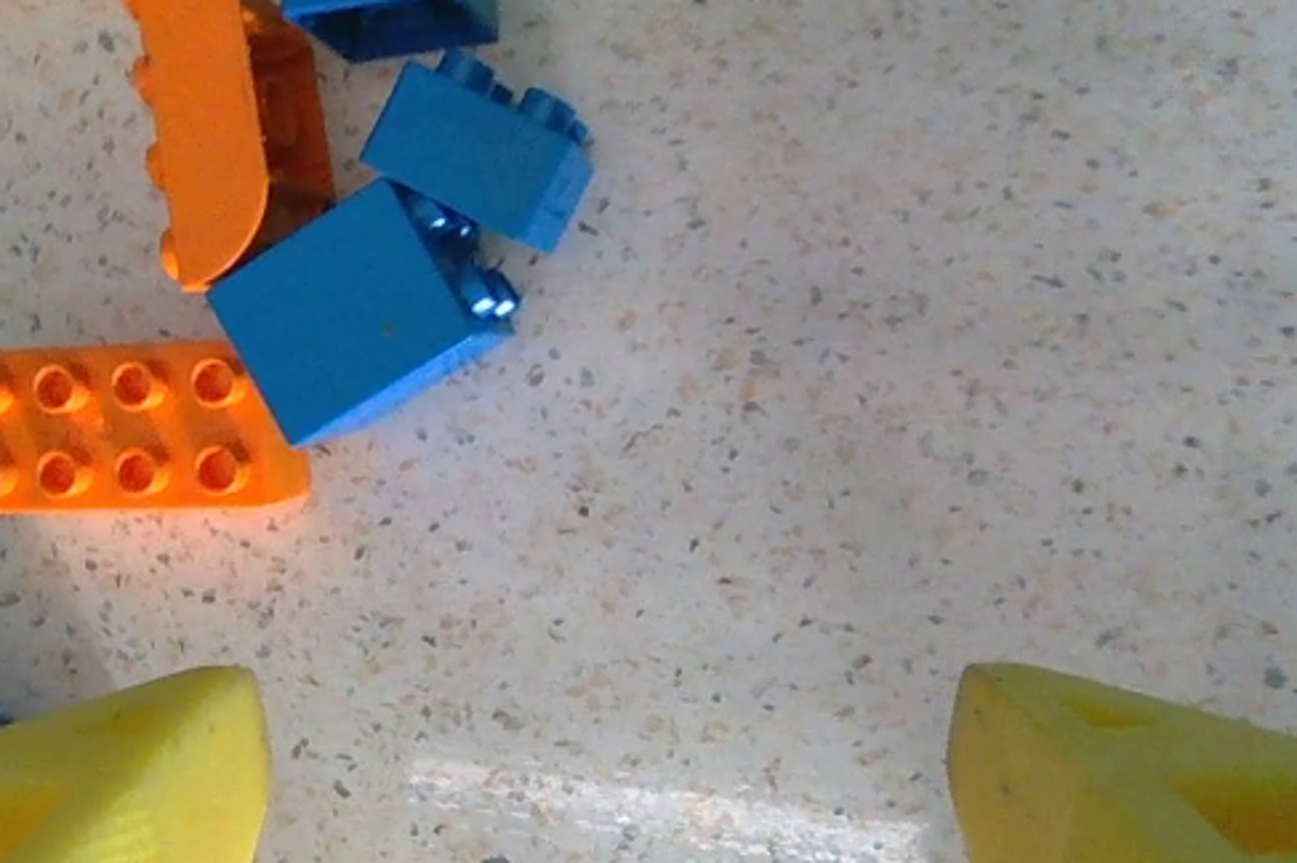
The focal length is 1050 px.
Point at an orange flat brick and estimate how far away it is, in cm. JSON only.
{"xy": [123, 432], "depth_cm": 19.5}
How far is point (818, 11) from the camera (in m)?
0.196
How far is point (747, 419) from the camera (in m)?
0.198
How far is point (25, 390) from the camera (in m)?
0.198
